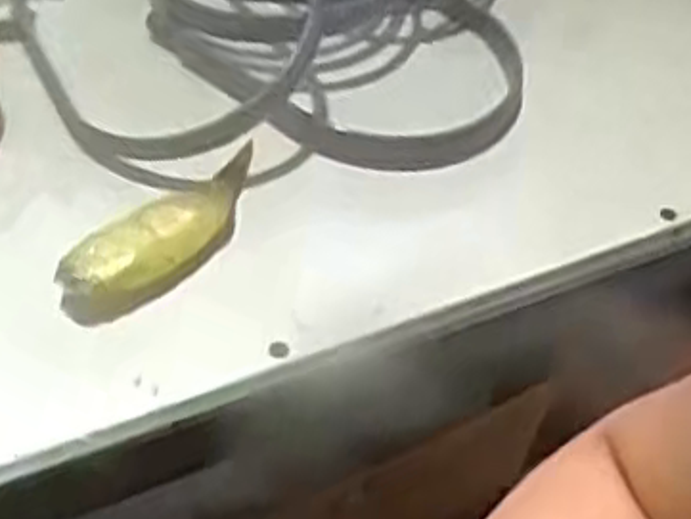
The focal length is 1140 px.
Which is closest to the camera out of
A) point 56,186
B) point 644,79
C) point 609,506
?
point 609,506

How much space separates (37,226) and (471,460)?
0.41 metres

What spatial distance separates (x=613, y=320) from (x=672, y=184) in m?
0.14

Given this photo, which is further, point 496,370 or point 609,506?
point 496,370

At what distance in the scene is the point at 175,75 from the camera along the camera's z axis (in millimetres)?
699

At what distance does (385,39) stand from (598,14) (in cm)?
15.0

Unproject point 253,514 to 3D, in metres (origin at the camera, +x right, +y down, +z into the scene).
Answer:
(-0.067, 0.184, 0.827)

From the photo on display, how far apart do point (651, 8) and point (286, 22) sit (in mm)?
274

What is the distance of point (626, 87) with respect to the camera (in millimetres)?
773

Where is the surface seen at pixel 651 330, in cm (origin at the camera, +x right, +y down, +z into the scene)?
(19.1, 4.4, 72.3)

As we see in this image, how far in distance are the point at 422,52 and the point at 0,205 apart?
0.978ft

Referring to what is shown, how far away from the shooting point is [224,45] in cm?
68.4

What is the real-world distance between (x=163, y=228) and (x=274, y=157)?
10.4 centimetres

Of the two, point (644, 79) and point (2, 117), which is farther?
point (644, 79)

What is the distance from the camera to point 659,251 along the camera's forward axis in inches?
25.57

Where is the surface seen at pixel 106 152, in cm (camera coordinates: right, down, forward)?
(-13.3, -5.9, 62.4)

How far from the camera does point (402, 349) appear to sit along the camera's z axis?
59.7 cm

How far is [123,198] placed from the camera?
604 mm

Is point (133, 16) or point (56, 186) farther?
point (133, 16)

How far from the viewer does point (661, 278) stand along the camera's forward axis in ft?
2.22

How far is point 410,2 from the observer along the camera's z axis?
73.9 centimetres

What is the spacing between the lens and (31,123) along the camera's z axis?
62.2 centimetres

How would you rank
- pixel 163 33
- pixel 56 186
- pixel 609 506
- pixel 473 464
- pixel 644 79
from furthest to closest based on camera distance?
pixel 473 464 → pixel 644 79 → pixel 163 33 → pixel 56 186 → pixel 609 506
